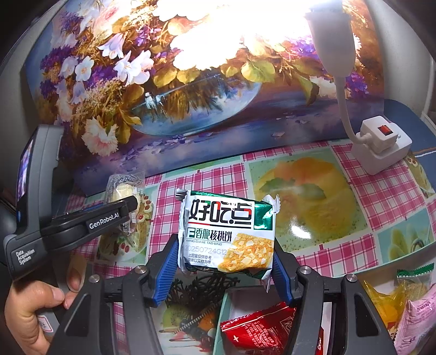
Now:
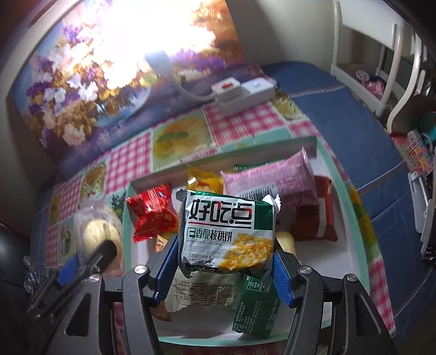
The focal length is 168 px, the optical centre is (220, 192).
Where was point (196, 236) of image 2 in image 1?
moved
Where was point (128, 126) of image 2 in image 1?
[201, 144]
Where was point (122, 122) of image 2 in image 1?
[191, 135]
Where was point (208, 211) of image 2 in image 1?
moved
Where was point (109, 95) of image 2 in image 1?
[174, 79]
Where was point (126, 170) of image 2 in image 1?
hidden
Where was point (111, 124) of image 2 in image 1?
[168, 134]
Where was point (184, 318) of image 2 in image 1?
out of view
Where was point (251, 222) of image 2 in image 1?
moved
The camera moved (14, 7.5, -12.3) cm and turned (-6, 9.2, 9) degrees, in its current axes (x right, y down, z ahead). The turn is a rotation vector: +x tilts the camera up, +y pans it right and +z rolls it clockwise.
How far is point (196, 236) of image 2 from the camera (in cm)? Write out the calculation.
In image 1: it moved, so can't triangulate
Depth ≈ 10.0 cm
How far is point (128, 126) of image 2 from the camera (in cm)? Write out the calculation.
In image 1: (201, 144)
Lens distortion: too large to triangulate
Depth ≈ 31.7 cm
